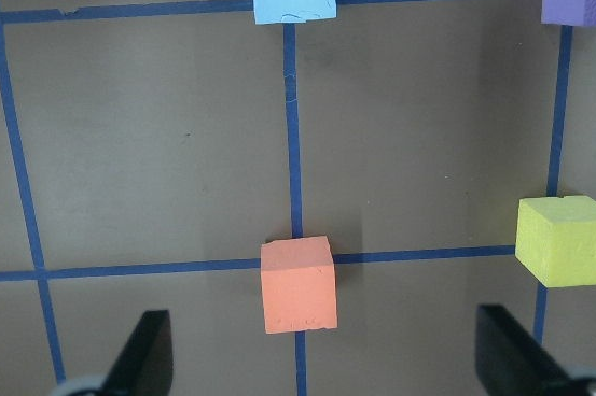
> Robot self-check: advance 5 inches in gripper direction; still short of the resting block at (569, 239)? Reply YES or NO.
YES
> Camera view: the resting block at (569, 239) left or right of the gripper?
right
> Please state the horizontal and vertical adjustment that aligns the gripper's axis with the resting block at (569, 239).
right 8.6 inches; down 2.0 inches
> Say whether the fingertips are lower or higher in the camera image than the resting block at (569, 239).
lower
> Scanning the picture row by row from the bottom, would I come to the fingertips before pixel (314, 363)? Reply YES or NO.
NO
